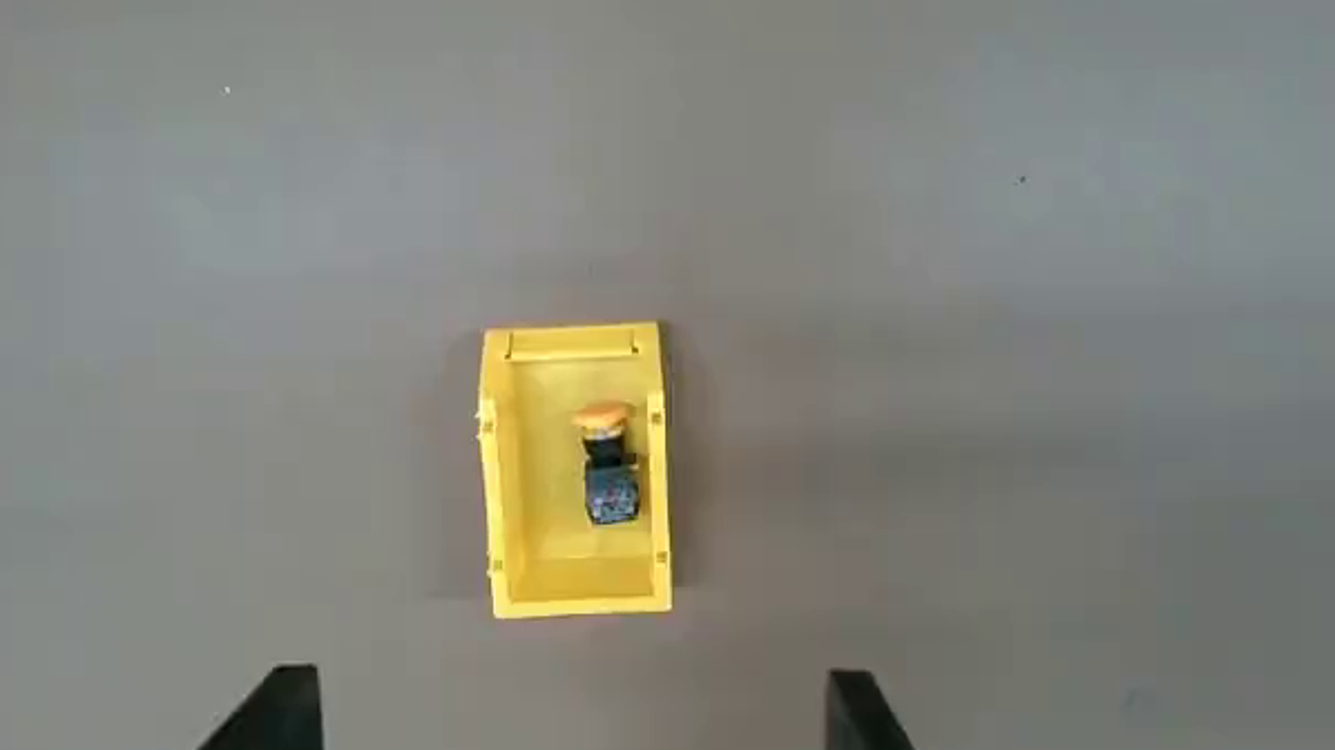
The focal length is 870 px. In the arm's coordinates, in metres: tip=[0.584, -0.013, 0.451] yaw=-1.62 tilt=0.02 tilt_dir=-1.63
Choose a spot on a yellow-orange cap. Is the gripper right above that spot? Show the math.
Yellow-orange cap: at (601, 416)
Going straight down, the gripper lands at: (607, 394)
Error right in the picture: about -0.004 m
Error up in the picture: about -0.013 m
Picture right, in the arm's axes = (cos(yaw), sin(yaw)) = (cos(-1.62), sin(-1.62)) = (-0.049, -0.999)
Picture up, in the arm's axes = (-sin(yaw), cos(yaw)) = (0.999, -0.049)
Move = error right * picture right + error up * picture up = -0.004 * (-0.049, -0.999) + (-0.013) * (0.999, -0.049) = (-0.013, 0.005) m
Goal = tip + move = (0.584, -0.013) + (-0.013, 0.005) = (0.571, -0.008) m
Length of the move = sqrt((-0.013)^2 + 0.005^2) = 0.014 m
Lined up (within 0.02 m)? 0.014 < 0.02, so yes
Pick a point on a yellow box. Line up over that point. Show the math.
Yellow box: at (501, 492)
Going straight down, the gripper lands at: (607, 394)
Error right in the picture: about -0.066 m
Error up in the picture: about -0.055 m
Picture right, in the arm's axes = (cos(yaw), sin(yaw)) = (cos(-1.62), sin(-1.62)) = (-0.049, -0.999)
Picture up, in the arm's axes = (-sin(yaw), cos(yaw)) = (0.999, -0.049)
Move = error right * picture right + error up * picture up = -0.066 * (-0.049, -0.999) + (-0.055) * (0.999, -0.049) = (-0.052, 0.069) m
Goal = tip + move = (0.584, -0.013) + (-0.052, 0.069) = (0.532, 0.056) m
Length of the move = sqrt((-0.052)^2 + 0.069^2) = 0.086 m
Lined up before the move (within 0.02 m)? 0.086 >= 0.02, so no
